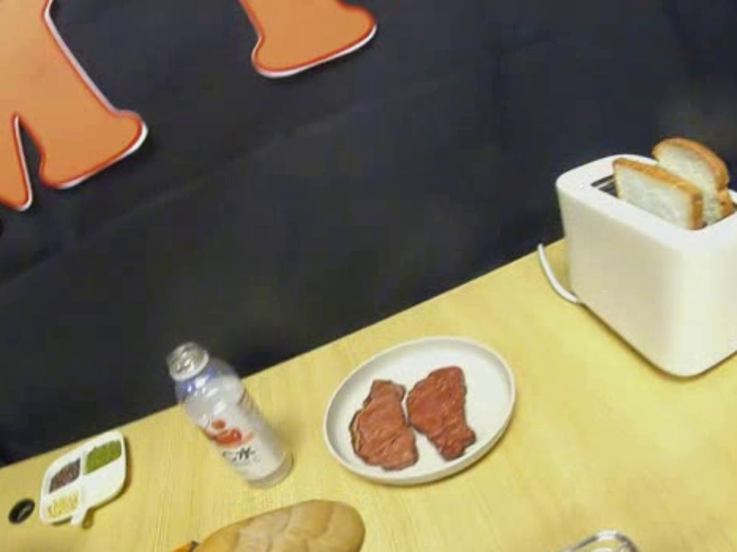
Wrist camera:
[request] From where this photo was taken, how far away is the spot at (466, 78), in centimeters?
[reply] 60.4 centimeters.
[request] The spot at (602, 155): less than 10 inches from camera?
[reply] No.
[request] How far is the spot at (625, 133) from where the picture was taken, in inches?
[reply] 26.9 inches.
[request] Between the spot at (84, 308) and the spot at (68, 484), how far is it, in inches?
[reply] 11.5 inches.
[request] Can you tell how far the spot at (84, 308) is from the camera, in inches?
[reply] 23.9 inches.
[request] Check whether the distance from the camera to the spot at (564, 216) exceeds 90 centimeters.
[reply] No.
